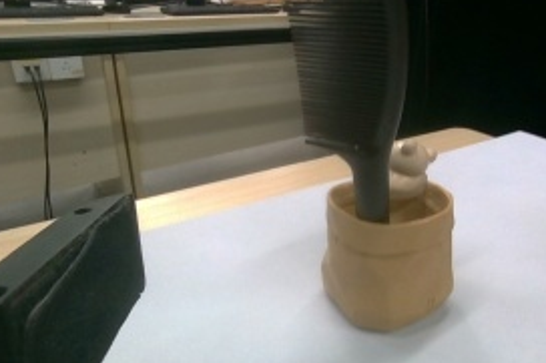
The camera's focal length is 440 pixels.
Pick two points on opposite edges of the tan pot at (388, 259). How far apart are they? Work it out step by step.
Actual size: about 7.5 cm
Edges: (326, 256), (450, 256)
Size in the image = 450 - 326 = 124 px
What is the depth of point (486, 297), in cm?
29.7
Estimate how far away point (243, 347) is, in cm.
25.2
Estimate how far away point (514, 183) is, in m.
0.467
